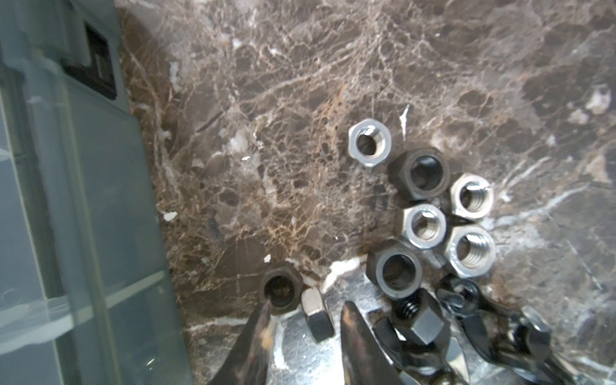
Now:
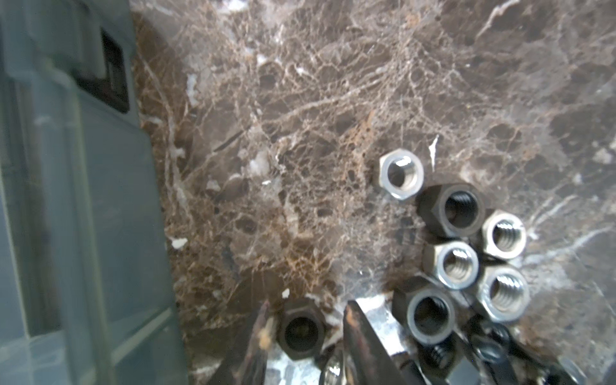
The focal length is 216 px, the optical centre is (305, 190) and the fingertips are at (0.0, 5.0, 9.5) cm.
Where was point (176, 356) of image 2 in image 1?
[171, 315]
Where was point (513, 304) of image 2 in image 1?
[481, 261]
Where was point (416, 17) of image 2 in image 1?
out of view
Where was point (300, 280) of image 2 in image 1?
[280, 246]
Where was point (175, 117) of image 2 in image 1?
[161, 102]
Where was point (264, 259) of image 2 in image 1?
[247, 228]
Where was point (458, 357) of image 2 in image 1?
[423, 308]
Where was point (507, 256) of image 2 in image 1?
[474, 216]
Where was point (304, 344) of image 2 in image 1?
[283, 301]
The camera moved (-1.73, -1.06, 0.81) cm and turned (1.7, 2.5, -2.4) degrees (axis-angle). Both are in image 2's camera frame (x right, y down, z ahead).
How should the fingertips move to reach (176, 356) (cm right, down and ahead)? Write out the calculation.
In image 1: (171, 315)
Lens distortion: small
With the camera's turn undone = (171, 315) rotated by (-1.7, -2.5, 2.4) degrees = (149, 321)
Disparity in y = 321 - 356 = -35 px
Pixels from centre = 321 - 190 = 131 px
Depth = (focal length * move down - pixels from centre * move ahead) / disparity = (216 * (-1.06) - 131 * 0.81) / (-35) = (-228.96 - 106.11) / (-35) = -335.07 / (-35) = 9.6 cm
Right of the camera ≈ -5.7 cm
Down from the camera ≈ 6.9 cm
From the fingertips = (right, down, depth) - fingertips = (-5.7, 6.9, 9.6) - (0.0, 5.0, 9.5) = (-5.7, 1.9, 0.1) cm
Is that point where the fingertips would close? no
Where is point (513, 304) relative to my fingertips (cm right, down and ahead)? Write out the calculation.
In image 1: (481, 261)
Lens distortion: small
With the camera's turn undone = (481, 261) rotated by (-1.7, -2.5, 2.4) degrees = (464, 273)
Disparity in x = 464 - 513 = -49 px
Pixels from centre = 464 - 305 = 159 px
Depth = (focal length * move right - pixels from centre * move ahead) / disparity = (216 * (-1.73) - 159 * 0.81) / (-49) = (-373.68 - 128.79) / (-49) = -502.47 / (-49) = 10.3 cm
Right of the camera ≈ 10.0 cm
Down from the camera ≈ 5.1 cm
From the fingertips = (right, down, depth) - fingertips = (10.0, 5.1, 10.3) - (0.0, 5.0, 9.5) = (10.0, 0.1, 0.8) cm
Is that point where the fingertips would close? no
